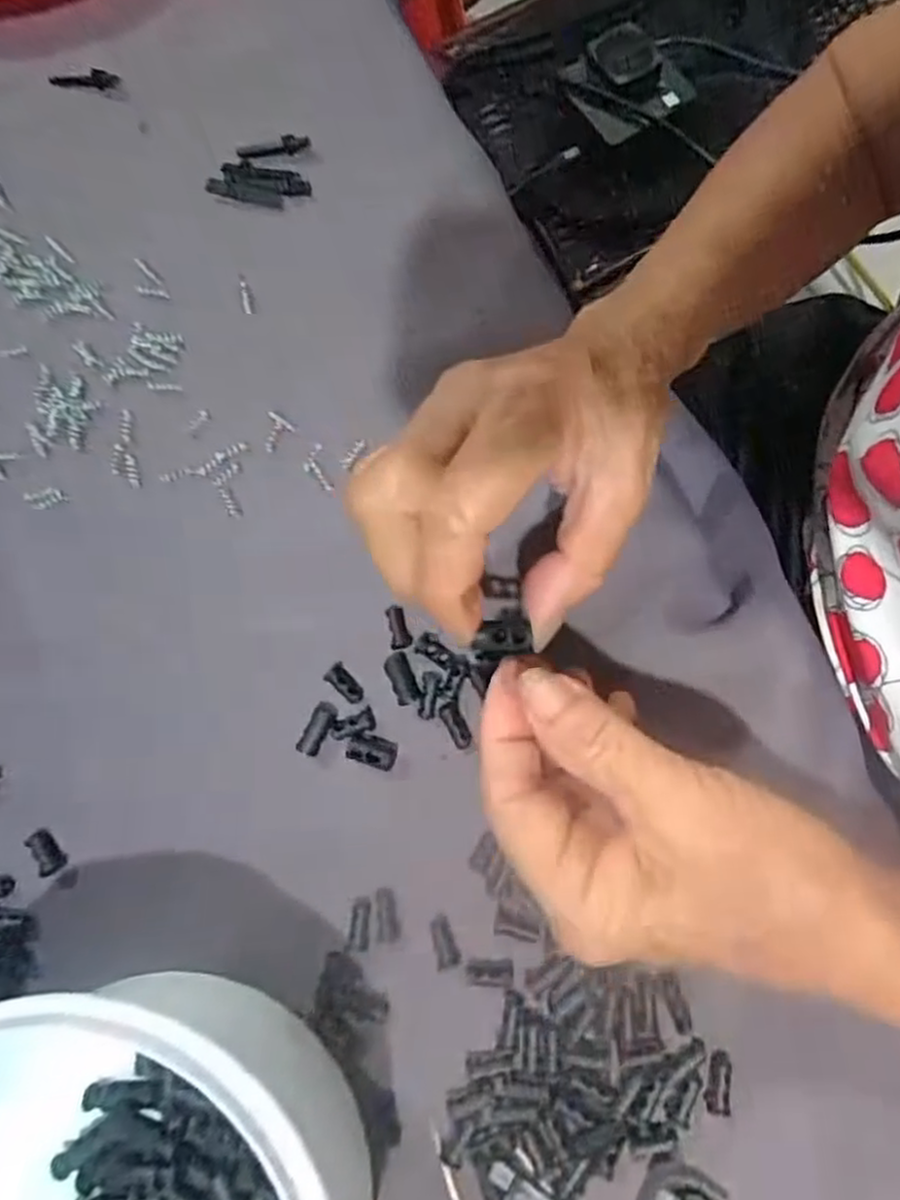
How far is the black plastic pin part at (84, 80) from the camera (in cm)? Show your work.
Endpoints: (48, 78), (120, 84)
Actual size ≈ 3.5 cm
Size in the image = √((120 − 48)² + (84 − 78)²) = 72 px
Focal length ≈ 730 px
Distance = focal length × actual size / size in the image = 730 × 3.5 / 72 = 35.5 cm
